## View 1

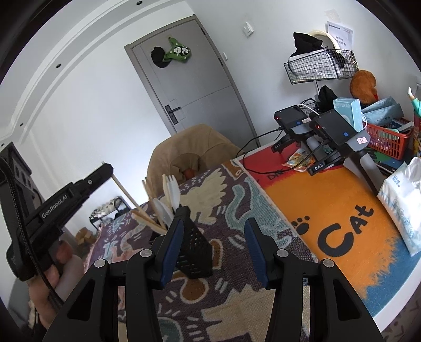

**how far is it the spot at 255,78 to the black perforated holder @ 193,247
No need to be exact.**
About 1251 millimetres

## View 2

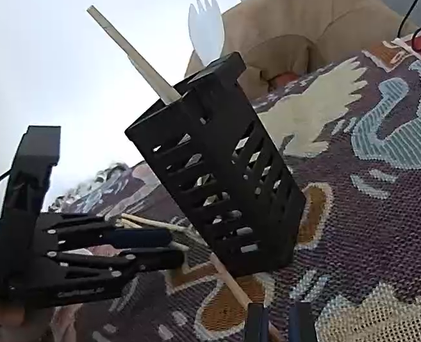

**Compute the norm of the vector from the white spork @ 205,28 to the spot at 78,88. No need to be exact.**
About 1963 millimetres

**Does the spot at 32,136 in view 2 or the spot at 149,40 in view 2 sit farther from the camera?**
The spot at 149,40 in view 2

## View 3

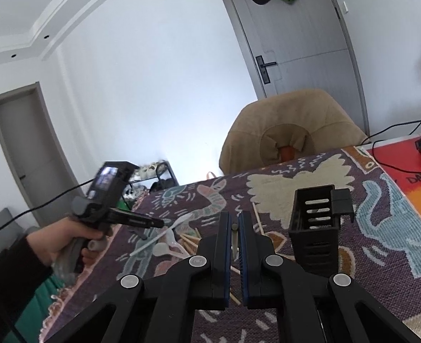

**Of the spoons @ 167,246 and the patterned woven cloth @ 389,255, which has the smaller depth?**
The patterned woven cloth

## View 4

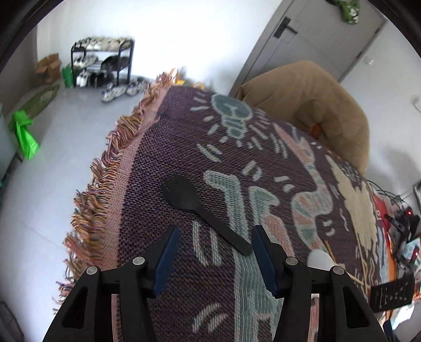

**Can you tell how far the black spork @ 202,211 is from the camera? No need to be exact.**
About 153 millimetres

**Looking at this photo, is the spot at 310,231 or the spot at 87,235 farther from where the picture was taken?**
The spot at 310,231

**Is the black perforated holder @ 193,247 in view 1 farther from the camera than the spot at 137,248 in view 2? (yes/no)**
No

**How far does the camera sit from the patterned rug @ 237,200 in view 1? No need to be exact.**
About 402 millimetres

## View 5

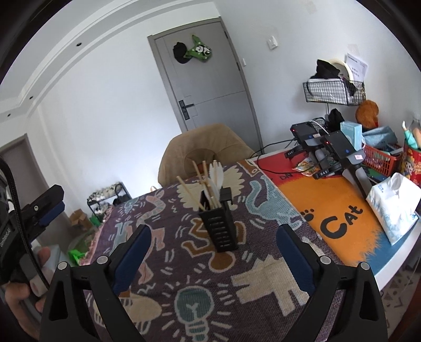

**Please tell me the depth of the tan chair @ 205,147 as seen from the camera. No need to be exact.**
About 854 millimetres

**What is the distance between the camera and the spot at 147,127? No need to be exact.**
About 1685 millimetres

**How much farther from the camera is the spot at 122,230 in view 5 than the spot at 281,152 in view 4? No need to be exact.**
260 millimetres

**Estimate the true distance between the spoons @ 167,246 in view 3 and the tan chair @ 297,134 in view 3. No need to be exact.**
About 563 millimetres

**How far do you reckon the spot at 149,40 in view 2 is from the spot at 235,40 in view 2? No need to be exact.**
About 1134 millimetres

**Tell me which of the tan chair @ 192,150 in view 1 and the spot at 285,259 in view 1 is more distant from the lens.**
The tan chair @ 192,150 in view 1

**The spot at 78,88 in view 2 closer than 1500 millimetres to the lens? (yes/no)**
No

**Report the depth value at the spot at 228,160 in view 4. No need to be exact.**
About 202 millimetres

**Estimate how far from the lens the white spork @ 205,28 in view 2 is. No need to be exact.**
About 253 millimetres

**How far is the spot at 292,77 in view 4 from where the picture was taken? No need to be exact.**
About 431 millimetres

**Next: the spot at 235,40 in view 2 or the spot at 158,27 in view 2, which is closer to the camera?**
The spot at 235,40 in view 2

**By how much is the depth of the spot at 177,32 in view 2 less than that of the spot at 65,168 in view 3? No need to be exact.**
623 millimetres

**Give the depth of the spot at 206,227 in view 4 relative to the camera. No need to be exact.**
About 147 millimetres

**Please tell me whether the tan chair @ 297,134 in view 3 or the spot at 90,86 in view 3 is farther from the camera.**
The spot at 90,86 in view 3

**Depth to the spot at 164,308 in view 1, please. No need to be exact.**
About 220 millimetres

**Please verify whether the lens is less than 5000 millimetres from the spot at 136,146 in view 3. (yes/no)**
Yes

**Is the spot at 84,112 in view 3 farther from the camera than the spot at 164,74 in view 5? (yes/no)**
Yes

